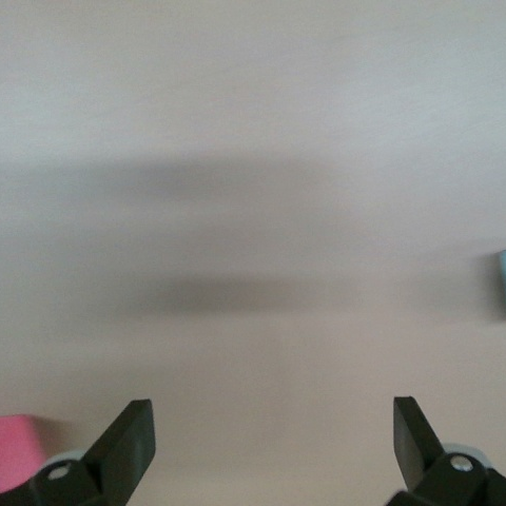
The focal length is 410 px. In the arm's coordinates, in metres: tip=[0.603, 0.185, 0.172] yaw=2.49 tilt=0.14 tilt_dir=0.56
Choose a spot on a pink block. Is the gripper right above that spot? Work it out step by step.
Pink block: at (2, 452)
Going straight down, the gripper lands at: (297, 276)
Offset right in the image ≈ -0.266 m
Offset up in the image ≈ -0.162 m
Image right, in the arm's axes = (cos(yaw), sin(yaw)) = (cos(2.49), sin(2.49)) = (-0.795, 0.606)
Image up, in the arm's axes = (-sin(yaw), cos(yaw)) = (-0.606, -0.795)
Move = offset right × image right + offset up × image up = -0.266 × (-0.795, 0.606) + (-0.162) × (-0.606, -0.795) = (0.310, -0.032) m
Target = tip + move = (0.603, 0.185) + (0.310, -0.032) = (0.913, 0.153) m
Distance to move = √(0.310² + (-0.032)²) = 0.312 m
Lined up (within 0.02 m)? 0.312 ≥ 0.02, so no
